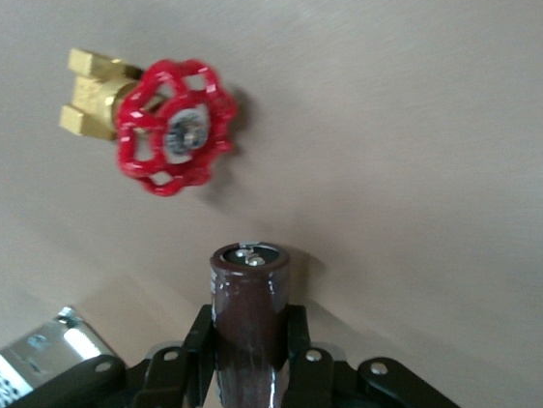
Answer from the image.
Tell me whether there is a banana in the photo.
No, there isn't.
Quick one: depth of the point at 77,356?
The point at 77,356 lies at roughly 7.9 inches from the camera.
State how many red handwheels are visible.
There is one red handwheel.
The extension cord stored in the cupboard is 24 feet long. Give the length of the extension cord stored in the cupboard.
24 feet
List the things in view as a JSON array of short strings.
["brass valve with red handwheel", "brown cylindrical capacitor", "shiny silver metal object", "black gripper fingers"]
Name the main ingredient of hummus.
Chickpeas
